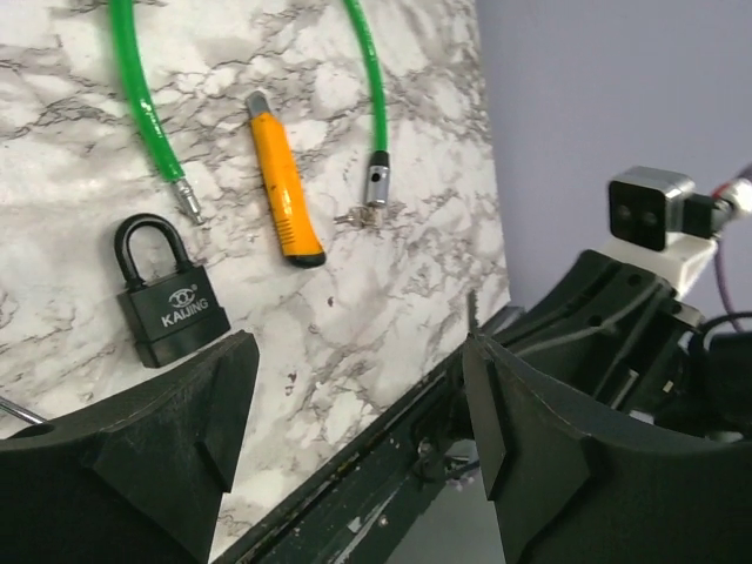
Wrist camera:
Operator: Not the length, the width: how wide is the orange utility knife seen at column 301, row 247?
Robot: 2.9 cm
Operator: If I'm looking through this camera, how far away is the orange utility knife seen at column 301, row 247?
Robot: 36.8 cm
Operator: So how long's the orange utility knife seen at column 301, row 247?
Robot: 14.1 cm
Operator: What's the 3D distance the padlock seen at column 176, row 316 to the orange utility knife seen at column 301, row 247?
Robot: 12.0 cm
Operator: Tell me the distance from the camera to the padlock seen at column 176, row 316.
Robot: 27.7 cm
